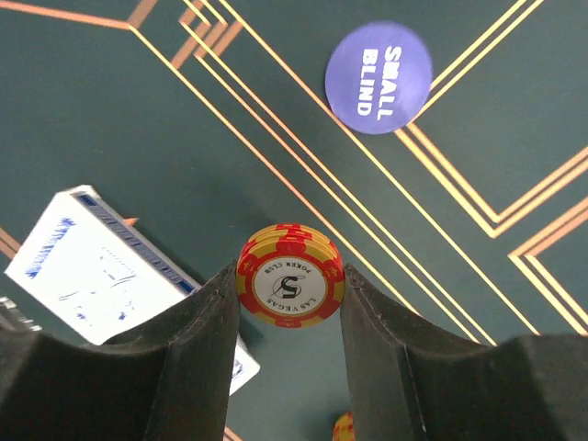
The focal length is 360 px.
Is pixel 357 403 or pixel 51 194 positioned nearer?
pixel 357 403

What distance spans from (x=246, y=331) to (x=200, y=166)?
0.101 m

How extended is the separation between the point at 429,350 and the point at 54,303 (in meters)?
0.218

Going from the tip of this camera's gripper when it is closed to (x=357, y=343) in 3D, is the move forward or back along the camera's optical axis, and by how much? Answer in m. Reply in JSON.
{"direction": "back", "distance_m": 0.041}

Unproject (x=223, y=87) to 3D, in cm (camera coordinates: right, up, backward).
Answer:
(-3.5, 6.7, -17.8)

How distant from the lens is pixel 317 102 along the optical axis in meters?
0.174

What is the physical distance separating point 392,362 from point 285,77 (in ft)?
0.469

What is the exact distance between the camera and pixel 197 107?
18.2 cm

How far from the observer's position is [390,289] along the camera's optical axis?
0.197 meters

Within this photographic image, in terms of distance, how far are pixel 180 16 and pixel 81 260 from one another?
0.136m

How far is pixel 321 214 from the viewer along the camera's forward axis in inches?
7.47

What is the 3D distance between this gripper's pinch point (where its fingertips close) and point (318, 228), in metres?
0.048

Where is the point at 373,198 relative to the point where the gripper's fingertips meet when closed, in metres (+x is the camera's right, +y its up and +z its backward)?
(0.042, 0.033, -0.035)

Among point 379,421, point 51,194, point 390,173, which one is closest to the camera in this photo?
point 379,421

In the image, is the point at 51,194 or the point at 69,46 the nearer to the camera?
the point at 69,46

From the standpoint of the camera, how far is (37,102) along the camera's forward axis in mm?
192

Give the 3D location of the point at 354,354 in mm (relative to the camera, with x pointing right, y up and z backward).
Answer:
(19, -41, -114)

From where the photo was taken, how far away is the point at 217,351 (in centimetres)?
10.0

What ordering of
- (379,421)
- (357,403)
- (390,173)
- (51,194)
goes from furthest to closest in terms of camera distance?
(51,194) > (390,173) > (357,403) > (379,421)

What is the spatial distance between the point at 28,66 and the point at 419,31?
198 millimetres

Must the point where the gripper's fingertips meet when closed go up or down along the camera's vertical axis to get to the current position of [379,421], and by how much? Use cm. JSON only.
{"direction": "down", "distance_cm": 2.5}

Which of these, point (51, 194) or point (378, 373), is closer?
point (378, 373)

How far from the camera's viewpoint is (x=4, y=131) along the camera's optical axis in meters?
0.200

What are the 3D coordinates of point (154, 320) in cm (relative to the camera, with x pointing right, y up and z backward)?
(-3.4, -2.4, -8.9)

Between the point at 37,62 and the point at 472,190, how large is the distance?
23.3 centimetres

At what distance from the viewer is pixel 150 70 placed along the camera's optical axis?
0.180 meters

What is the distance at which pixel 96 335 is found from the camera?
0.688 ft
